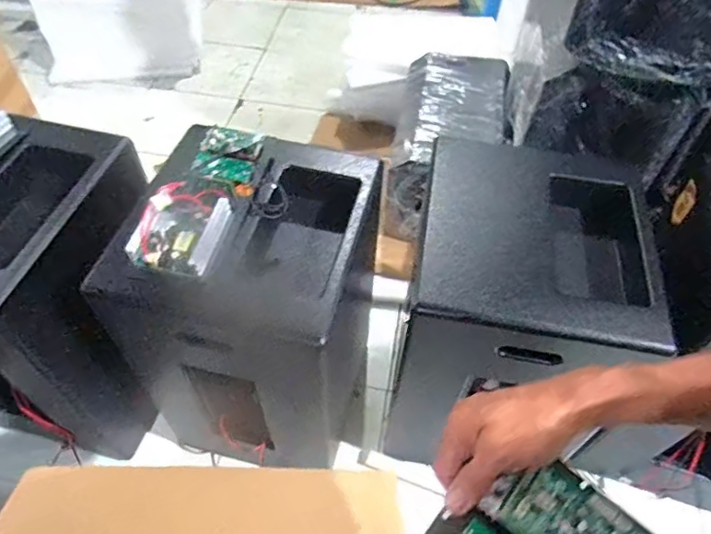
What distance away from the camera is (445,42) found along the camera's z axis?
2069mm

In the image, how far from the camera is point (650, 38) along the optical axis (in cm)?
109.1

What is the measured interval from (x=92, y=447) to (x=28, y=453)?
21.2 cm

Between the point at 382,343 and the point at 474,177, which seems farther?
the point at 382,343

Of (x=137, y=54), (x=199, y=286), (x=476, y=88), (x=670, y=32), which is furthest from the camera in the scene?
(x=137, y=54)

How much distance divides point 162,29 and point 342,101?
0.791 meters

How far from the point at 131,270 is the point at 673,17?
44.17 inches

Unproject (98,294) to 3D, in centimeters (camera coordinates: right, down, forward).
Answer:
(-40.5, 4.3, 83.7)

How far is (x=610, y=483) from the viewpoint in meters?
1.358

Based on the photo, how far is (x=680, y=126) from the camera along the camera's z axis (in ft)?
4.022

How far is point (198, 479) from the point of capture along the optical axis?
2.172ft

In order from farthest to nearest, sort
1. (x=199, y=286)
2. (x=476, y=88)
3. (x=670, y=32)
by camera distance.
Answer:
(x=476, y=88), (x=670, y=32), (x=199, y=286)

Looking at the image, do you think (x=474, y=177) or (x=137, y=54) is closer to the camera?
(x=474, y=177)

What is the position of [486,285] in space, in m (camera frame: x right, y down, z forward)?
(0.214, 0.031, 0.867)

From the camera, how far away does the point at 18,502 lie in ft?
1.995

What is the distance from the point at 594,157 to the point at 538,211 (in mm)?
500

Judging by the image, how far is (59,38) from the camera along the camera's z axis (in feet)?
6.943

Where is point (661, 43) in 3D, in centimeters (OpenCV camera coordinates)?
(63.1, -46.0, 109.6)

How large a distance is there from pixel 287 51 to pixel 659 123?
62.68 inches

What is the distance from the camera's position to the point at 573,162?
4.438 feet

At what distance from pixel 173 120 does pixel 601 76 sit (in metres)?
1.537

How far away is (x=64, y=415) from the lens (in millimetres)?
1191
